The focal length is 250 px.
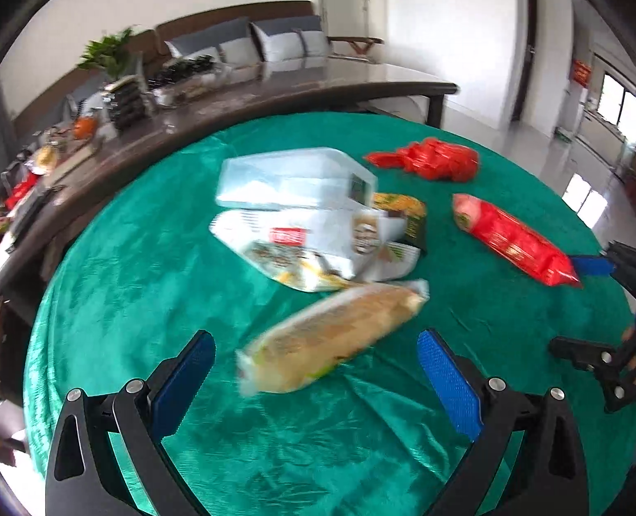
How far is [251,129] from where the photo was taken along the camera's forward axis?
322 mm

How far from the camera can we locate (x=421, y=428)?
0.094m

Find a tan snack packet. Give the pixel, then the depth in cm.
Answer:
(334, 334), 10.4 cm

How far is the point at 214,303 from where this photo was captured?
14.7 centimetres

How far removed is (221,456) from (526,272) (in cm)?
23.3

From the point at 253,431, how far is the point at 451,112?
258.0 cm

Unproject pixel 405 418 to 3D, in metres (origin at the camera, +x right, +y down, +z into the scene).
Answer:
(0.042, 0.077, 0.098)

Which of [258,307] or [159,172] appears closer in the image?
[258,307]

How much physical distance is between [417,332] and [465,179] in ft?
0.604

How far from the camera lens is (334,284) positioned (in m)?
0.136

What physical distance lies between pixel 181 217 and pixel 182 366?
169 mm

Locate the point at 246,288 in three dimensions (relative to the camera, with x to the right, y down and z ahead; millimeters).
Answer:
(-45, 19, 154)

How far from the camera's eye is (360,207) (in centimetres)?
11.8

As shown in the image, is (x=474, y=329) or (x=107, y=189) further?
(x=107, y=189)

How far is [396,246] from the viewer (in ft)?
0.505

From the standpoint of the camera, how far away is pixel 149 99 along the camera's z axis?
39.8 cm

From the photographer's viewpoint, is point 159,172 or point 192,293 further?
point 159,172

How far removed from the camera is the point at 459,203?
0.555 ft
